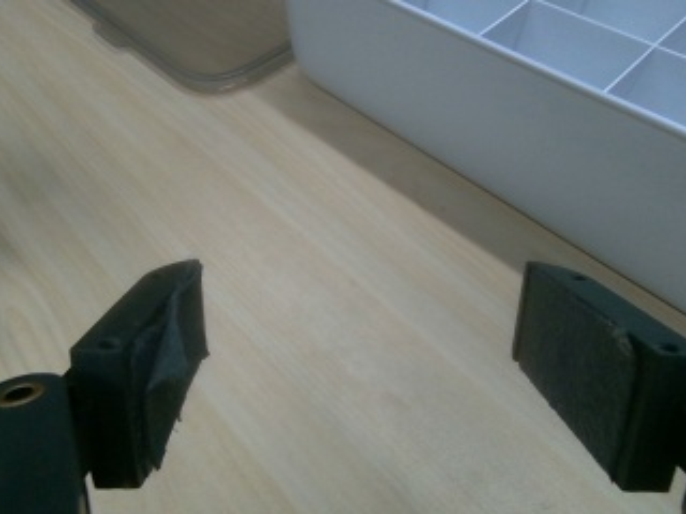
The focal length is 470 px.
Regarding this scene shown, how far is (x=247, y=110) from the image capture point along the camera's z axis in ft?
0.91

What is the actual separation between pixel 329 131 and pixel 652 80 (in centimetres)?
15.6

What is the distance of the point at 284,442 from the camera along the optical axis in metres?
0.18

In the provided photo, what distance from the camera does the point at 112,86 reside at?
292mm

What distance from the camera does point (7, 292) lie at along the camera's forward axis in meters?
0.21

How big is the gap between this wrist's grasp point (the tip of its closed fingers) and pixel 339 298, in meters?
0.10

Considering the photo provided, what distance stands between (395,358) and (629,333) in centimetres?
12.6

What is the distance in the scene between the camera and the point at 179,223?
9.16 inches

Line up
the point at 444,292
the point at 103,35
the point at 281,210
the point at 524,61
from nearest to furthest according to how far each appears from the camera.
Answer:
the point at 524,61 < the point at 444,292 < the point at 281,210 < the point at 103,35

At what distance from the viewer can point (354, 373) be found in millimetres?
190

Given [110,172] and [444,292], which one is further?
[110,172]

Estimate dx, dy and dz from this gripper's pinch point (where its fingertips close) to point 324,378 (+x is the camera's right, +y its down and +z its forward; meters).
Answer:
(-0.010, 0.043, 0.076)

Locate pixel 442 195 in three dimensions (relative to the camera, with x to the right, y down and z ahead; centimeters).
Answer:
(5.0, -3.1, 23.9)

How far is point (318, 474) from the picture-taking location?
0.17 meters

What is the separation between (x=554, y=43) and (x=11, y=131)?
31.2cm

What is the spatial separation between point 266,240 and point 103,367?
6.48 inches

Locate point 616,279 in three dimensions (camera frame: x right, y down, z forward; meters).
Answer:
(0.119, 0.010, 0.209)

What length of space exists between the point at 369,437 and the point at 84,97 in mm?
269

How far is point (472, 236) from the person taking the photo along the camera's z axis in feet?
0.74

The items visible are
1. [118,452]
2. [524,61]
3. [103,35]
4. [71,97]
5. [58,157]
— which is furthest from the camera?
[103,35]

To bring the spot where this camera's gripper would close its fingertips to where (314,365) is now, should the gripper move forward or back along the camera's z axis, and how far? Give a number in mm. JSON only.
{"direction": "forward", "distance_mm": 79}

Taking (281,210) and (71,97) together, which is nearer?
(281,210)

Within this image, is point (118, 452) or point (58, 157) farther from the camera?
point (58, 157)

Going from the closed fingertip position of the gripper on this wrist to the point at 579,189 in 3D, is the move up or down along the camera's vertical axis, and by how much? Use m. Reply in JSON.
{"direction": "up", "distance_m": 0.034}

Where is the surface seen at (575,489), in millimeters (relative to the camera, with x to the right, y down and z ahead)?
(81, 81, 167)

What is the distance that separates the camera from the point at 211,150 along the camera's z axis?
25.9 centimetres

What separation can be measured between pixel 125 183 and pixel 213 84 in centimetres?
8.8
